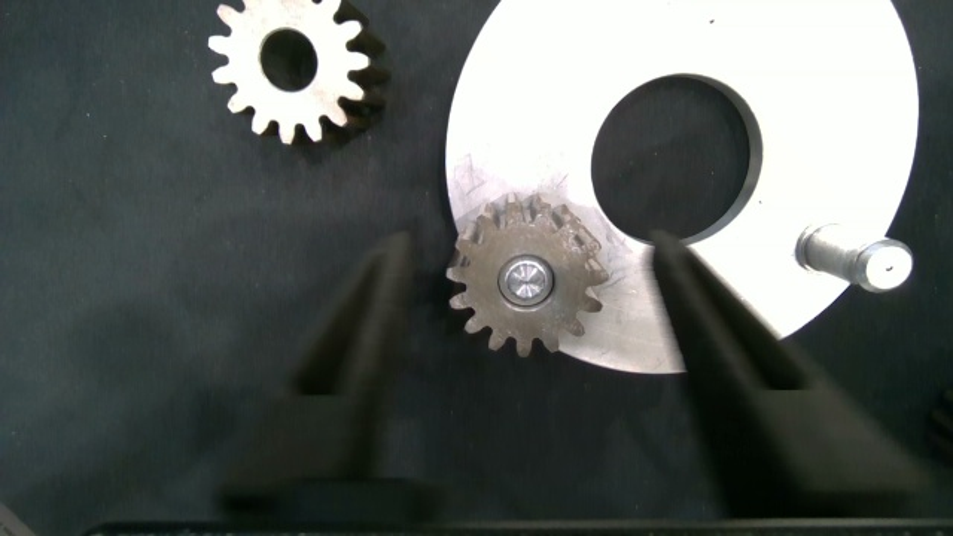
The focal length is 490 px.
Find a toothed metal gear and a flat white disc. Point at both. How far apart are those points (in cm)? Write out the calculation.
Toothed metal gear: pixel (524, 279), depth ≈ 12.4 cm
Flat white disc: pixel (834, 90), depth ≈ 13.6 cm
Offset across the image ≈ 10.4 cm
Depth offset = 13.6 - 12.4 = 1.2 cm
Straight-line distance = sqrt(offset across the image^2 + depth offset^2) = sqrt(10.4^2 + 1.2^2) = 10.5 cm
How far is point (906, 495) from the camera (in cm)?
6.2
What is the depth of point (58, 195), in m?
0.161
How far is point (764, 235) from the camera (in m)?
0.147
